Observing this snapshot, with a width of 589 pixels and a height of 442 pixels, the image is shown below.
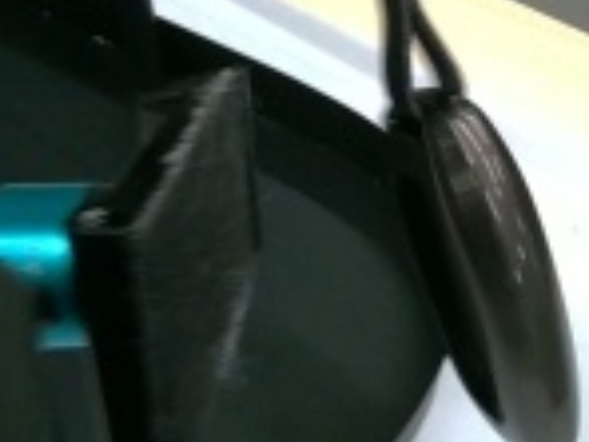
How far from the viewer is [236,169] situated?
0.112m

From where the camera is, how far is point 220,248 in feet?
0.333

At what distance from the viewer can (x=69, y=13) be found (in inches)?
13.51

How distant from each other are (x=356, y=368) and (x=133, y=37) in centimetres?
13.9

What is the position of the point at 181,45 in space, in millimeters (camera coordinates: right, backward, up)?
(-39, -317, 63)

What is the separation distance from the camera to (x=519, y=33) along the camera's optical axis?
37.9cm

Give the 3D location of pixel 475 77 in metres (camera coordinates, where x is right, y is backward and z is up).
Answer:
(0.078, -0.361, 0.061)

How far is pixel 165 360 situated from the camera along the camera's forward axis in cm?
8.4

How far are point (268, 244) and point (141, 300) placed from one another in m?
0.221

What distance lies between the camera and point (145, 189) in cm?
8.6

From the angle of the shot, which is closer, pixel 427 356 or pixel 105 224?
pixel 105 224

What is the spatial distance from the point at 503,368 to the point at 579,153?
6.53 inches

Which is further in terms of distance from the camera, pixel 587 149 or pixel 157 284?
pixel 587 149

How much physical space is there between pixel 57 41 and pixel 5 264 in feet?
0.925

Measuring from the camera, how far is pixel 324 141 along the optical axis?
31.1cm

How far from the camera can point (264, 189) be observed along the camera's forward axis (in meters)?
0.312

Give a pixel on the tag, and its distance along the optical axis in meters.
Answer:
(495, 280), 0.182 meters
